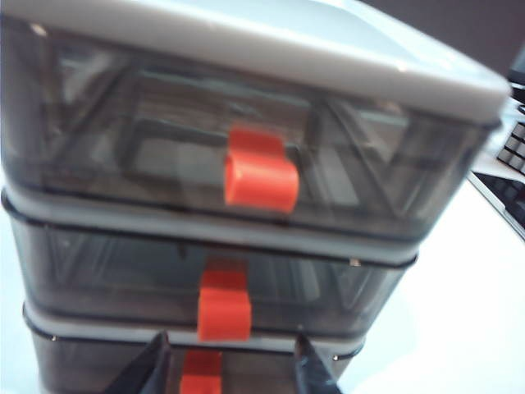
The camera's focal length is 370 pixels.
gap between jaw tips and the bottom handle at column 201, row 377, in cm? 6.4 cm
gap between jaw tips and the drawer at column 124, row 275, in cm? 4.9 cm
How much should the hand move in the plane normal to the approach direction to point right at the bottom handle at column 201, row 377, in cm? 1.8 cm to the left and 5.4 cm down
